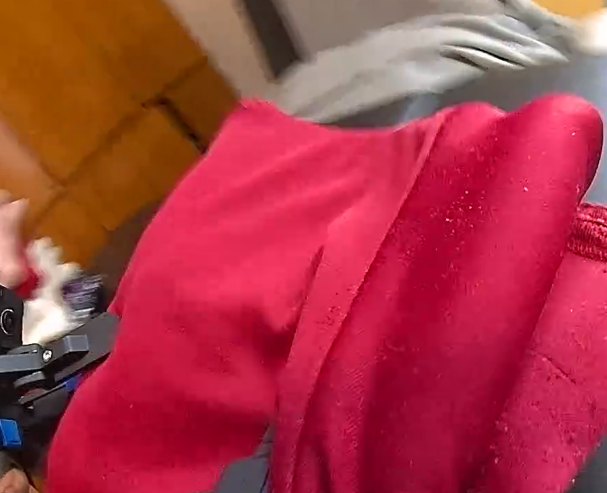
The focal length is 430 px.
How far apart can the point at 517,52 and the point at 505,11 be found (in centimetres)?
14.0

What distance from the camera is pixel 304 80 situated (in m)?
1.038

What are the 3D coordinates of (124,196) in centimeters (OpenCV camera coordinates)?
(-53.9, -16.3, 120.2)

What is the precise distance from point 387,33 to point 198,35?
0.819m

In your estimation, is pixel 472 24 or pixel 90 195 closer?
pixel 472 24

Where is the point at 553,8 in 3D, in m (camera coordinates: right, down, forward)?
(0.479, -0.521, 0.673)

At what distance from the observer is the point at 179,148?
4.414 ft

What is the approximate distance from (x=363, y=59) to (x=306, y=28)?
0.319m

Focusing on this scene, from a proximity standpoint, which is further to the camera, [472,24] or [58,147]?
[58,147]

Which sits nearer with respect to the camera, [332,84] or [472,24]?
[472,24]

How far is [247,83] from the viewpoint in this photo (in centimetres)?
159.6

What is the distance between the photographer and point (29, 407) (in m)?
0.209

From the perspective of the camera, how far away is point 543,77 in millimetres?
387

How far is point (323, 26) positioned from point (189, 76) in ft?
1.886

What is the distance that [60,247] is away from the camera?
3.464 feet

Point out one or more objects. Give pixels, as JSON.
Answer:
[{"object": "red garment", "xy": [375, 345]}]

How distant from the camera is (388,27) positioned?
3.067 ft

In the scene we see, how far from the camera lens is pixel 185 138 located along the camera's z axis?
53.73 inches
